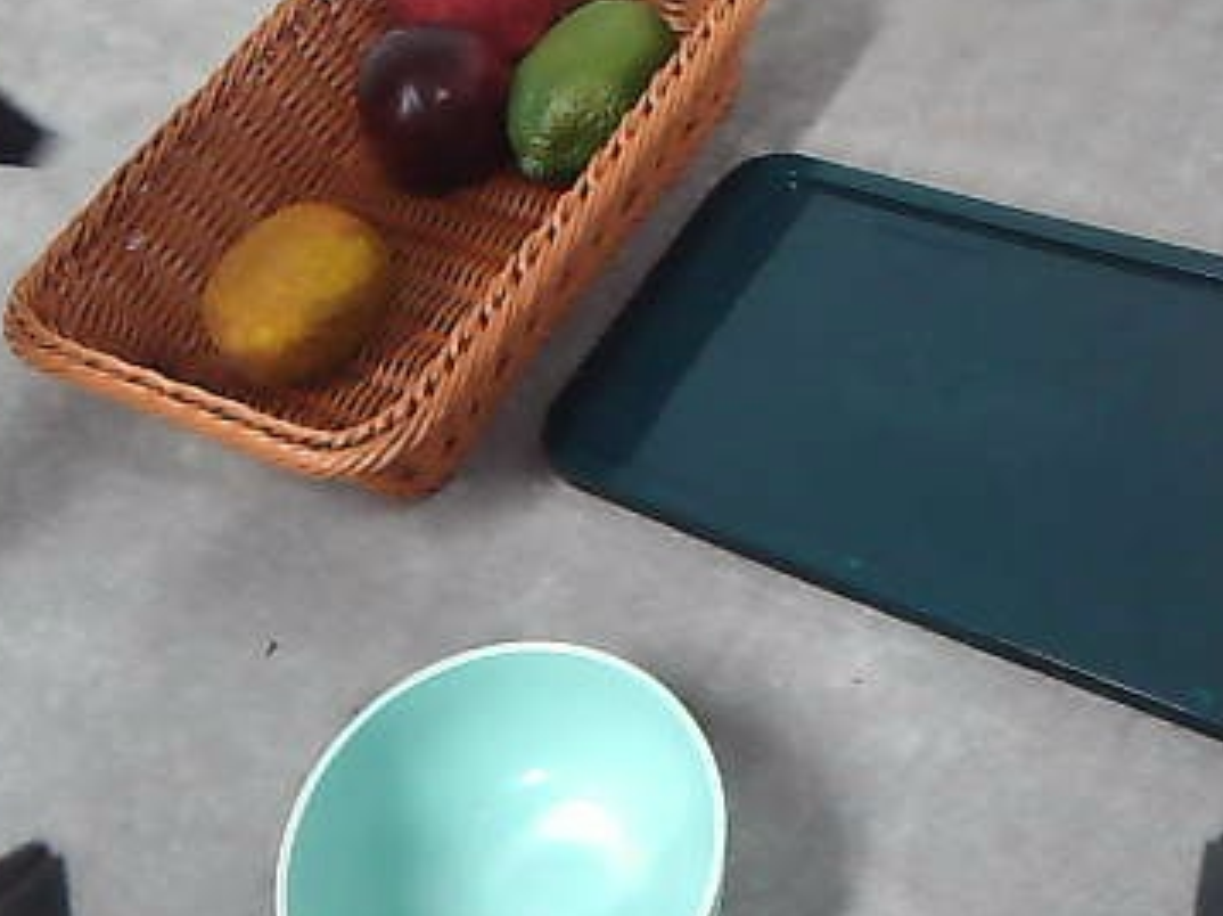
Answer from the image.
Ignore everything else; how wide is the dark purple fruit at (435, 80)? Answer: around 5.4 cm
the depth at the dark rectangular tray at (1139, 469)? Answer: around 47.3 cm
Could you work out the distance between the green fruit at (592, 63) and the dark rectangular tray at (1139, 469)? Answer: around 24.3 cm
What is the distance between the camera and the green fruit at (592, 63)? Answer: around 55.9 cm
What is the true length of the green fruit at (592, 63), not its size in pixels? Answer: around 7.7 cm
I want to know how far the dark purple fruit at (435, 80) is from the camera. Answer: around 56.9 cm
